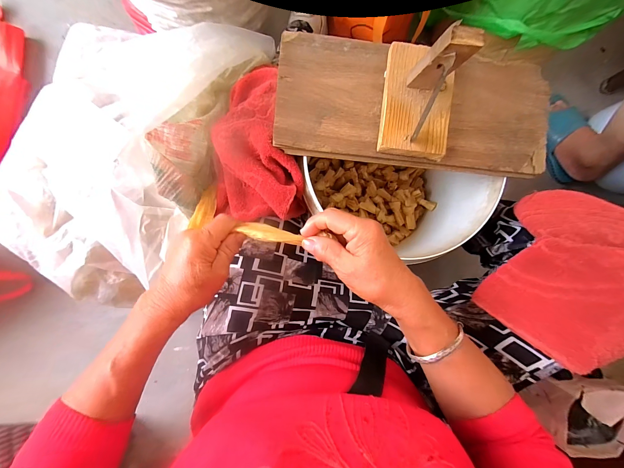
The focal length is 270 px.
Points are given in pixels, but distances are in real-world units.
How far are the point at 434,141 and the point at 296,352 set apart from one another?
0.32m

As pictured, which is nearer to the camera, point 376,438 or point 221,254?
point 376,438

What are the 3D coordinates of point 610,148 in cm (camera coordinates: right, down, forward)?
(65.0, -18.5, 58.8)

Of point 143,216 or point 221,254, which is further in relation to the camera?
point 143,216

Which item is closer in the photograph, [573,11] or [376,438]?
[376,438]

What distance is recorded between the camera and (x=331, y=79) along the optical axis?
0.37 meters

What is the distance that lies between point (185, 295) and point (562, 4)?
764 mm

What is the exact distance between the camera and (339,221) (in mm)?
266

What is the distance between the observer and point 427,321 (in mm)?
256

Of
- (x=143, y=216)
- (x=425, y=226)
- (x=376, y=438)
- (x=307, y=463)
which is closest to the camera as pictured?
(x=307, y=463)

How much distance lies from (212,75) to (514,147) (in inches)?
18.31

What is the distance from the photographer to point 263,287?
39.1cm

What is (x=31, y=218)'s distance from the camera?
0.46 meters

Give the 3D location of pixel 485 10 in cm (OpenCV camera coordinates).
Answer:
(34.8, -44.9, 54.2)

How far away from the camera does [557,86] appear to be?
871 millimetres

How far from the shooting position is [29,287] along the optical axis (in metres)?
0.63

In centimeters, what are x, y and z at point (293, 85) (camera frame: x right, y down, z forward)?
(-2.6, -19.9, 36.4)

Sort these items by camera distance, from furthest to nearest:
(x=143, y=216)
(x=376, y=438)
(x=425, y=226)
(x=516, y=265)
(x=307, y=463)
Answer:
(x=425, y=226), (x=143, y=216), (x=516, y=265), (x=376, y=438), (x=307, y=463)

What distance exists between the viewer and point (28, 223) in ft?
1.53

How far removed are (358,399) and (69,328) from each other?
755mm

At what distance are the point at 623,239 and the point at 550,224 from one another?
0.07m

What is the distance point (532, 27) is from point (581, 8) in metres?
0.07

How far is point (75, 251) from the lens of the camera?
0.45 metres
